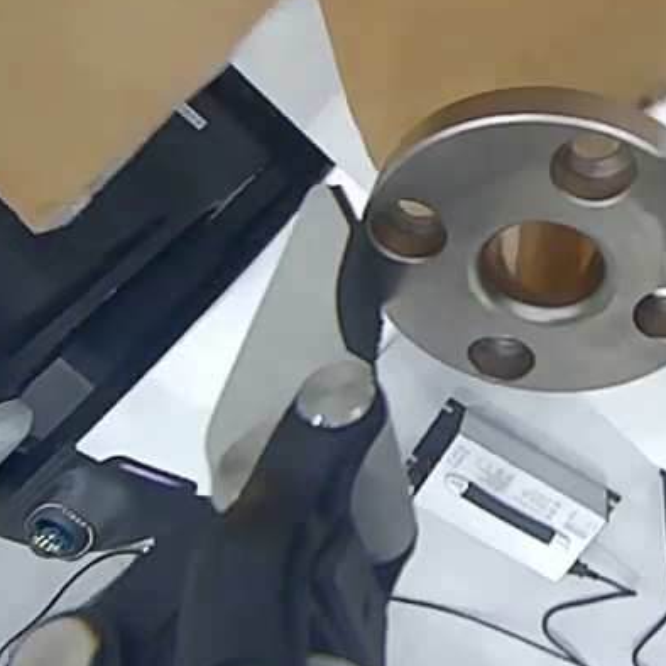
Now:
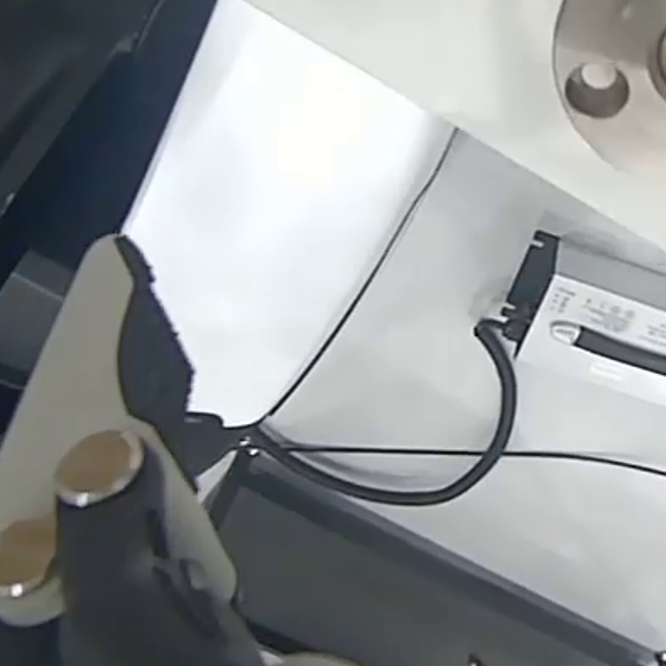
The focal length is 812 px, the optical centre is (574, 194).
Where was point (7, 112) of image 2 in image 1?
[125, 234]
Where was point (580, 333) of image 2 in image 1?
[468, 487]
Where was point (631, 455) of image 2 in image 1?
[488, 613]
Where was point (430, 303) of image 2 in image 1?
hidden
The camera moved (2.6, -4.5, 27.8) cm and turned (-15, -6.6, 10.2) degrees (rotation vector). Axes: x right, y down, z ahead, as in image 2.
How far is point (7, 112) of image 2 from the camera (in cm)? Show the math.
Match in image 1: (125, 234)
Lens distortion: too large to triangulate
Depth ≈ 50.6 cm
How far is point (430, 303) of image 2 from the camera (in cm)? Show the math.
Match in image 1: hidden, so can't triangulate
Depth ≈ 97.8 cm
